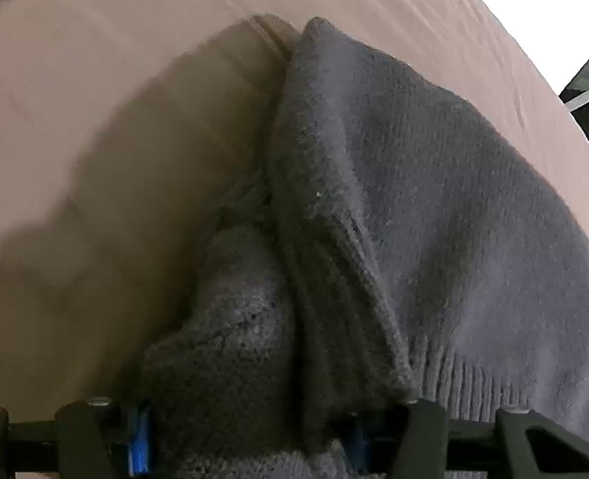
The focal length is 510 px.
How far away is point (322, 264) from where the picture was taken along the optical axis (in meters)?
0.143

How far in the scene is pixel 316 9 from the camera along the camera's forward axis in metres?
0.308

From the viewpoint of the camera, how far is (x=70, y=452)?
0.254ft

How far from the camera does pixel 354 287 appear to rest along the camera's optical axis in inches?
5.39

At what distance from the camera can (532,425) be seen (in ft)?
0.285

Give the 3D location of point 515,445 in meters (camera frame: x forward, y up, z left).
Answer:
(0.080, -0.036, -0.041)

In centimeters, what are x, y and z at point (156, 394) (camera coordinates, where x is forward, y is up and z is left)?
(12.3, -4.0, 3.5)

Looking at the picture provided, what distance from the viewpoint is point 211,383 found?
0.126 m

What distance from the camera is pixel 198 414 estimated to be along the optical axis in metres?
0.123

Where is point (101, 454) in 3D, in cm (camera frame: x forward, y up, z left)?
(7.8, -3.7, 3.3)

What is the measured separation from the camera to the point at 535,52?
751 millimetres

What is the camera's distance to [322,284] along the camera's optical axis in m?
0.140
